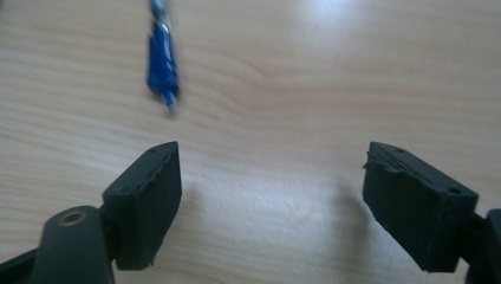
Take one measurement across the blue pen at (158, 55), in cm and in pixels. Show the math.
Physical size ≈ 1.3 cm
Endpoints: (149, 55), (173, 55)
Size in pixels = 173 − 149 = 24 px
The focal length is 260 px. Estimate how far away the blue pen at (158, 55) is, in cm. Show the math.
Distance = focal length × physical size ÷ size in pixels = 260 × 1.3 ÷ 24 = 14.1 cm
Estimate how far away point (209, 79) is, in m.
0.14
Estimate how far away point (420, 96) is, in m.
0.14
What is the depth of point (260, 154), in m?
0.12
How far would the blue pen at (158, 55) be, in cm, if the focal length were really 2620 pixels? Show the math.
Distance = focal length × physical size ÷ size in pixels = 2620 × 1.3 ÷ 24 = 141.9 cm
